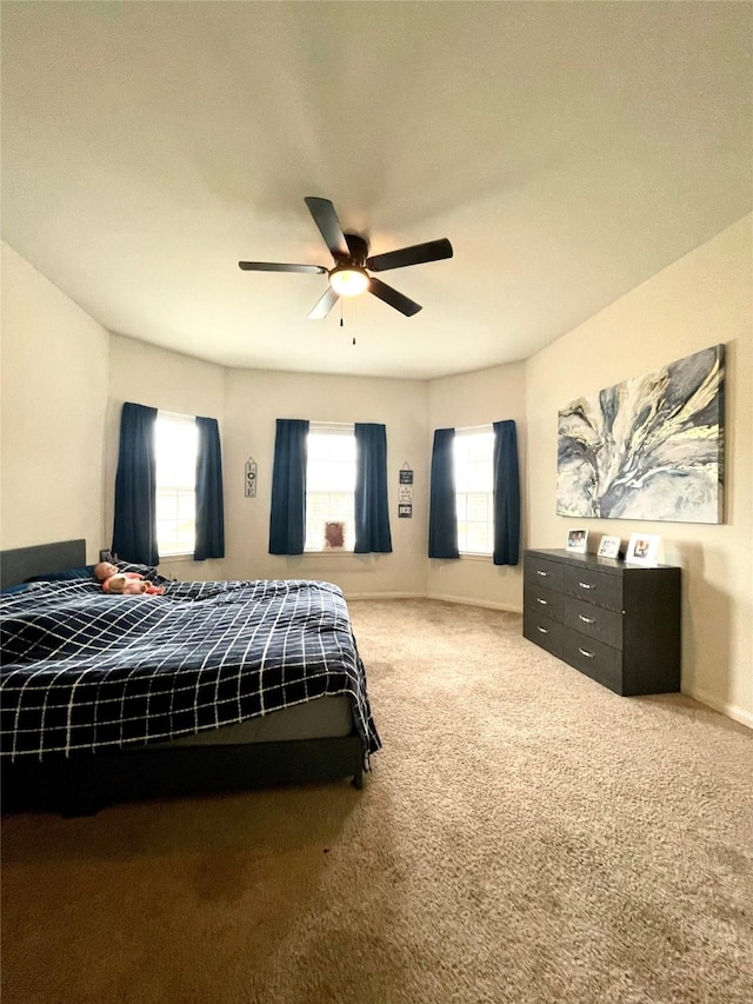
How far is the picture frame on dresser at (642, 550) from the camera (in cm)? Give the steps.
Endpoints: (625, 554), (661, 554)
Real size ≈ 25.5 cm
Size in pixels = 661 − 625 = 36 px
Focal length ≈ 400 px
Distance from the camera = focal length × real size ÷ size in pixels = 400 × 25.5 ÷ 36 = 283.3 cm
